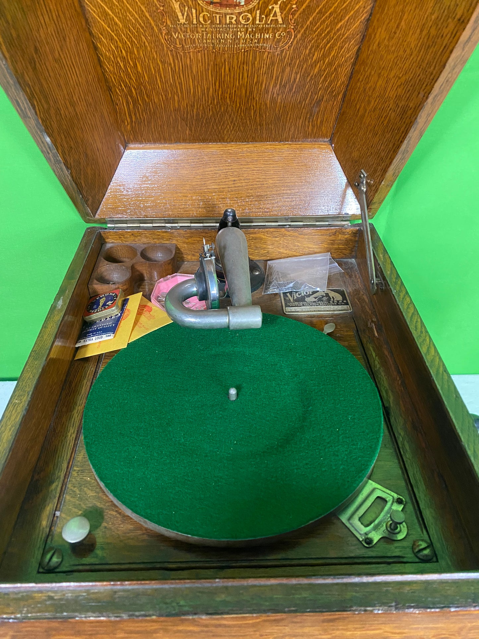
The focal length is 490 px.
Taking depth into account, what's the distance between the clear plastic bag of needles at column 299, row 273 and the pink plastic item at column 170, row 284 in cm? 16.1 cm.
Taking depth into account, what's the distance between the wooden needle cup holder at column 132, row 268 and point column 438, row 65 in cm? 37.7 cm.
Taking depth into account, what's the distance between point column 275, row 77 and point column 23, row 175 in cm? 34.9 cm.
